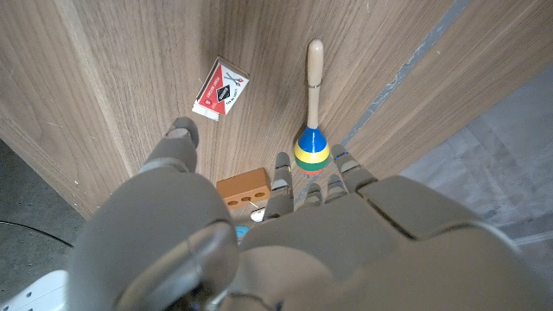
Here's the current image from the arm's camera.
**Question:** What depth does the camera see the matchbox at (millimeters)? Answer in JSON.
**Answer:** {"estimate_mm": 208}

